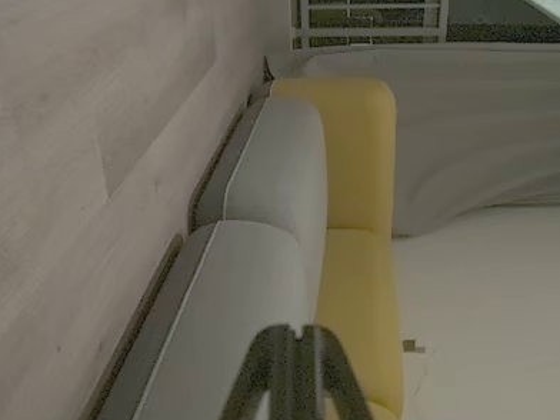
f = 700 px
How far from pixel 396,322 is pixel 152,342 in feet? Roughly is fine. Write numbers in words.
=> Four feet.
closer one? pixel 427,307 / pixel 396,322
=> Pixel 396,322.
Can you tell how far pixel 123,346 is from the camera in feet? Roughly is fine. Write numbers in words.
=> Five feet.
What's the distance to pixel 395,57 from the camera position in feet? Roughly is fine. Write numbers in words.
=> Twelve feet.
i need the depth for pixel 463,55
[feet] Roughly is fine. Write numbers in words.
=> Twelve feet.
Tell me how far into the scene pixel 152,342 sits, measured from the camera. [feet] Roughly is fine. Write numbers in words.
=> Five feet.
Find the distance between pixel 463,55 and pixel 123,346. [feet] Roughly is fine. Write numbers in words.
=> Nine feet.
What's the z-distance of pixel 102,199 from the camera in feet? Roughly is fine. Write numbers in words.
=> Five feet.
